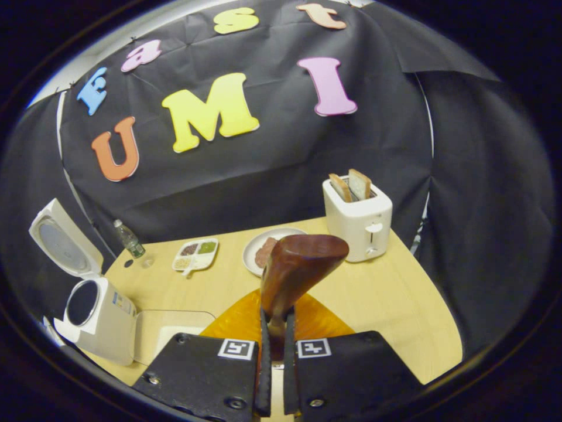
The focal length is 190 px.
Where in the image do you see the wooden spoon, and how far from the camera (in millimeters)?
[300,266], 74 millimeters

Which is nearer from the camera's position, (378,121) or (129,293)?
(129,293)

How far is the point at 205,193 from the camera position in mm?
750

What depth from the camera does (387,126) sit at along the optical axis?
0.64m

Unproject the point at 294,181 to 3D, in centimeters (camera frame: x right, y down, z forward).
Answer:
(5.7, -13.4, 76.3)

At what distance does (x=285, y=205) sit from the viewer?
0.81m

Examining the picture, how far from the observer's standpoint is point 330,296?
1.178ft

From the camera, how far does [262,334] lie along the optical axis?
78 millimetres

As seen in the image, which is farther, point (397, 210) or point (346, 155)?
point (397, 210)

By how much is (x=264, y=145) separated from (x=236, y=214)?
1.155 feet

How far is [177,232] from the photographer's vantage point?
81.3 cm

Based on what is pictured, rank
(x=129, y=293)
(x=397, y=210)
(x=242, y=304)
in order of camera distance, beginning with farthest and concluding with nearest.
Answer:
(x=397, y=210)
(x=129, y=293)
(x=242, y=304)

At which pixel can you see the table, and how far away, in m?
[393, 305], 0.286 m

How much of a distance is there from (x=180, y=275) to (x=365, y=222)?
1.838 ft

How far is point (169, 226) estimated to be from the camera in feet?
2.60

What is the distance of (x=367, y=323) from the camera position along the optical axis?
270mm

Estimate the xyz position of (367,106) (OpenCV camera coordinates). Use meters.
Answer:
(0.364, -0.490, 0.610)

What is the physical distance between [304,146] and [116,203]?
3.131ft

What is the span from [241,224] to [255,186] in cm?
20.5

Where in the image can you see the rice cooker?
(95, 313)
